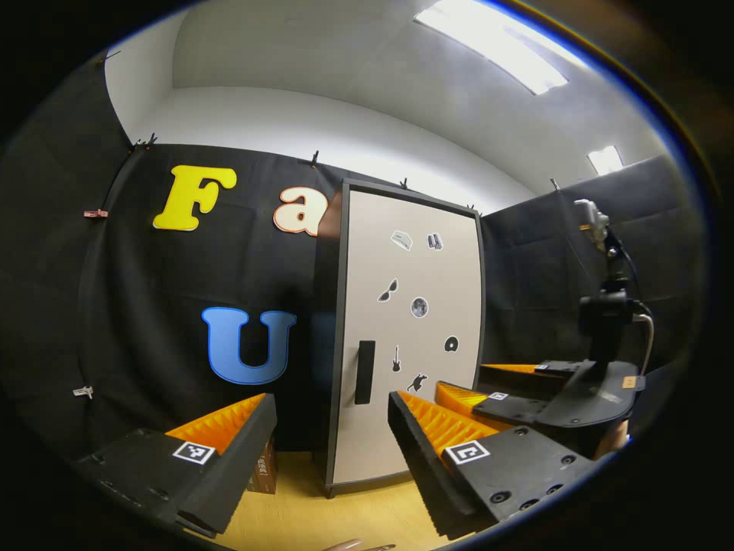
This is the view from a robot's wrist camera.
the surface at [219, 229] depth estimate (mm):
728
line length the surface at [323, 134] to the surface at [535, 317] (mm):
1660
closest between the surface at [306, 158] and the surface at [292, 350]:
surface at [292, 350]
